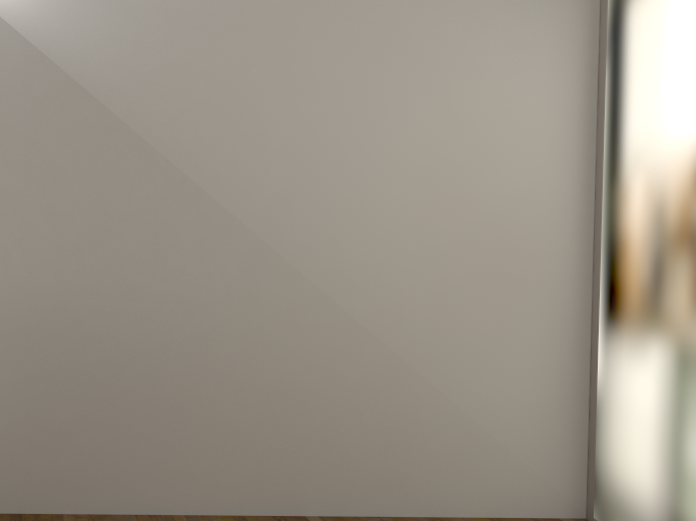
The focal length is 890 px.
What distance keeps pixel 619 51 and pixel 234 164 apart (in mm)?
1852

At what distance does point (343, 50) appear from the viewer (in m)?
4.40

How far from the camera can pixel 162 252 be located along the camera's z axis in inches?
169

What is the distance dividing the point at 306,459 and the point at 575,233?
1.73 metres

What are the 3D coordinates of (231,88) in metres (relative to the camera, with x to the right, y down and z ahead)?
(-0.57, -0.84, 4.35)

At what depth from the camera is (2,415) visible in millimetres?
4223

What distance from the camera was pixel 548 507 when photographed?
446cm

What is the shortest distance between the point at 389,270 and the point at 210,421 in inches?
45.6

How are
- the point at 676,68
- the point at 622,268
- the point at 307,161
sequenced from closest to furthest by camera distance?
1. the point at 676,68
2. the point at 622,268
3. the point at 307,161

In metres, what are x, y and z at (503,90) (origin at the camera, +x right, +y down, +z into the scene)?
(0.76, -0.83, 4.47)

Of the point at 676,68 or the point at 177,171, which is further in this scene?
the point at 177,171

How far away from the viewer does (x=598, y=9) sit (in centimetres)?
451

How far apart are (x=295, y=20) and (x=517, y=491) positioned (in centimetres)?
257

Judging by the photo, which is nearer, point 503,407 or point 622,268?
point 622,268

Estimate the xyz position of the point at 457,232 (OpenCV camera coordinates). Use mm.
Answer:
(537, -133, 4439)

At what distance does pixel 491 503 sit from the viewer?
444 centimetres

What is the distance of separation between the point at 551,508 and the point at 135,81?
9.64 ft

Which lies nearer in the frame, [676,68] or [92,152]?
[676,68]

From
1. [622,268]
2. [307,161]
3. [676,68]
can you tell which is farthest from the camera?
[307,161]

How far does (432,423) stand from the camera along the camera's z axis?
4.42m

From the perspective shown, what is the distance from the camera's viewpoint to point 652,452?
3.71 meters

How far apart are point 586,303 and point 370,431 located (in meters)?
1.24

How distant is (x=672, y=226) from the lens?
3605 mm
